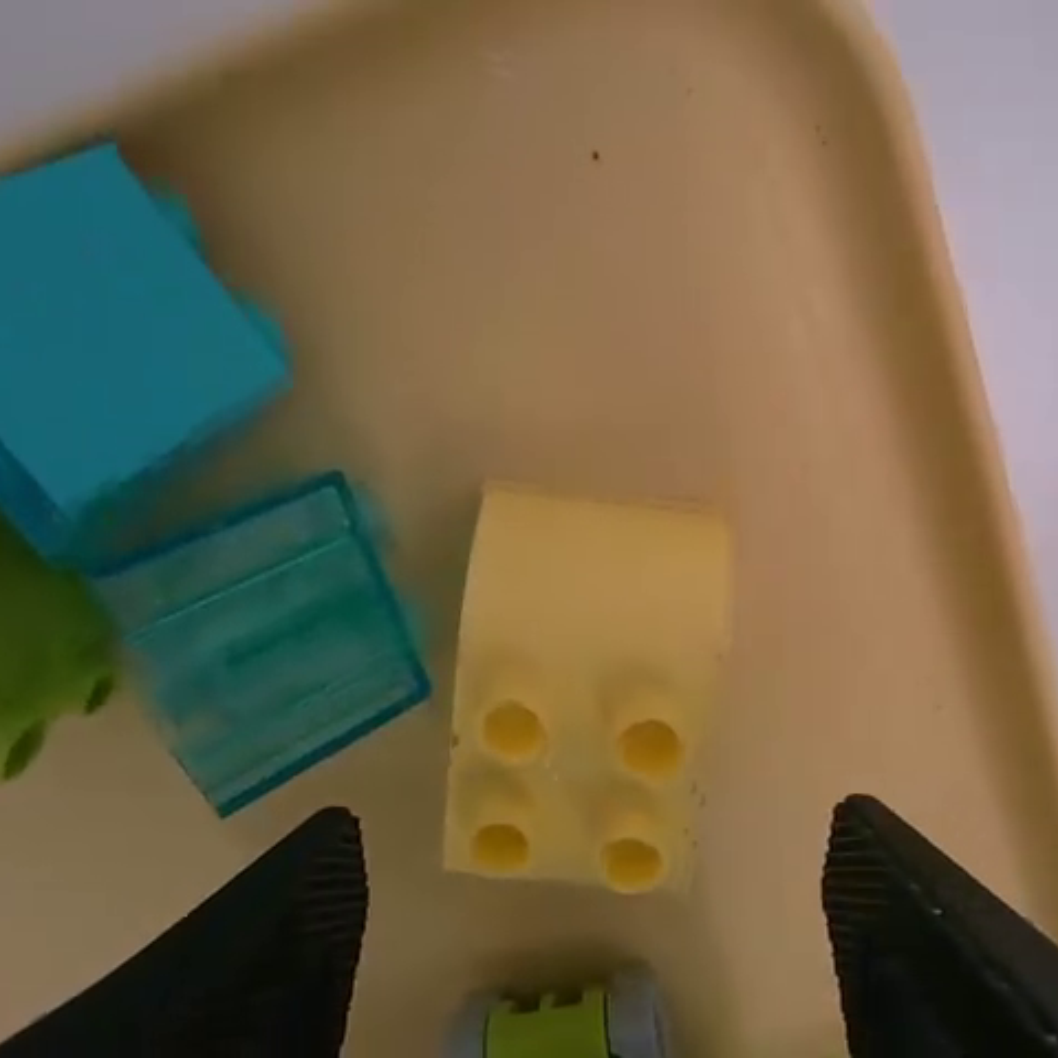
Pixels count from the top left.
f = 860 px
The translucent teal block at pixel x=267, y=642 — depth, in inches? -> Roughly 4.2 in.
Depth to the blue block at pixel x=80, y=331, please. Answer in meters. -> Roughly 0.089 m.
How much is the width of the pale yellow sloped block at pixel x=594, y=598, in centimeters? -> Roughly 3.2 cm.
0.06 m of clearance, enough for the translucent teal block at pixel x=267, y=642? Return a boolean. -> True
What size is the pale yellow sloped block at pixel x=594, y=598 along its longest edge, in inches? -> Roughly 1.9 in.
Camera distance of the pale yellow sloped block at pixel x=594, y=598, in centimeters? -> Roughly 10.4 cm.
